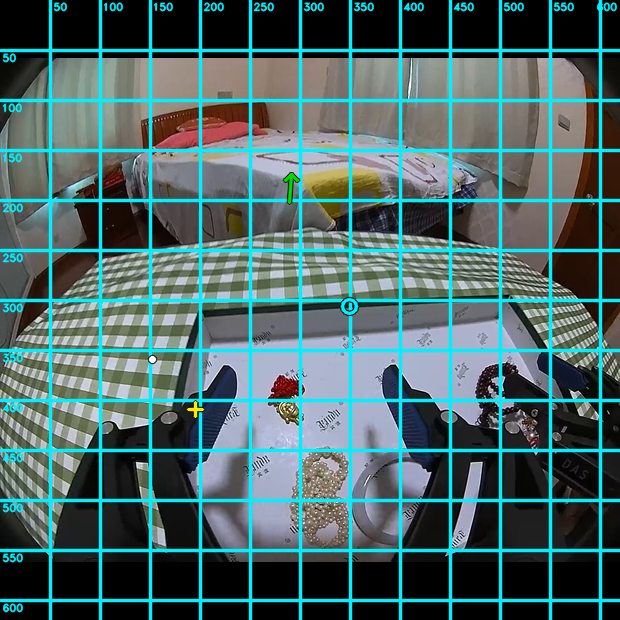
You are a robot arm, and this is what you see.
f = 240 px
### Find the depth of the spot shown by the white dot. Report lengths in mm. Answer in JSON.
{"estimate_mm": 181}

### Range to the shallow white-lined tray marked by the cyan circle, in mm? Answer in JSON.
{"estimate_mm": 194}

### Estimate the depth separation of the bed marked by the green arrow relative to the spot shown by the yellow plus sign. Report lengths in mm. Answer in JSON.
{"estimate_mm": 299}

